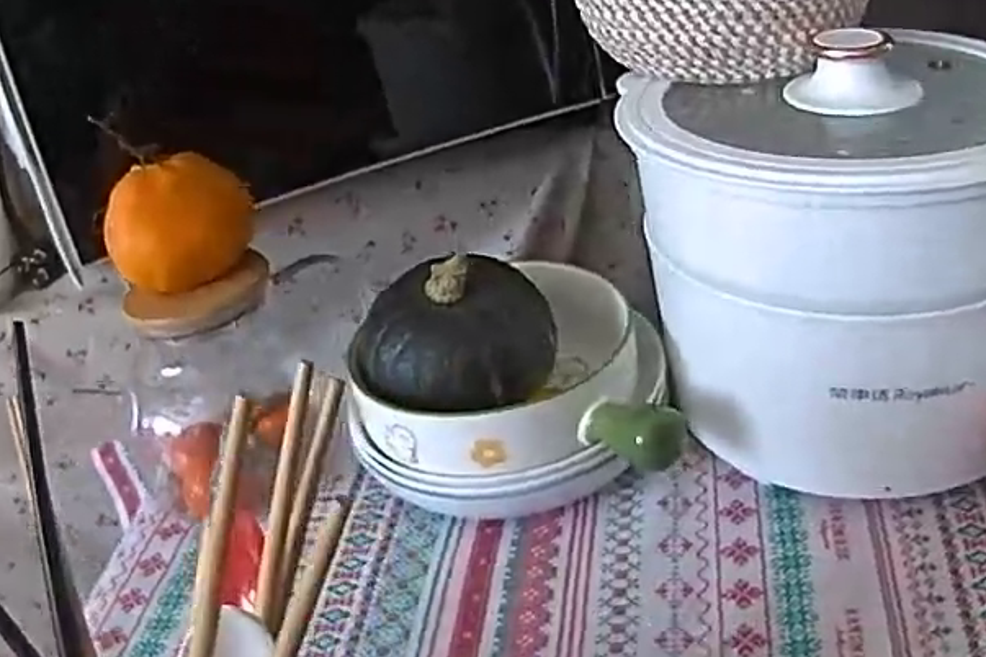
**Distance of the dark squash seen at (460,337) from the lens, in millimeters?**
About 479 millimeters.

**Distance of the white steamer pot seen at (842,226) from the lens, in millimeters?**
About 360 millimeters.

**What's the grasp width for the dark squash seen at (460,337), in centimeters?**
The dark squash seen at (460,337): about 10 centimeters.

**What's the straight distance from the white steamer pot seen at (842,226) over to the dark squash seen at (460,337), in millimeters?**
Somewhere around 190 millimeters.

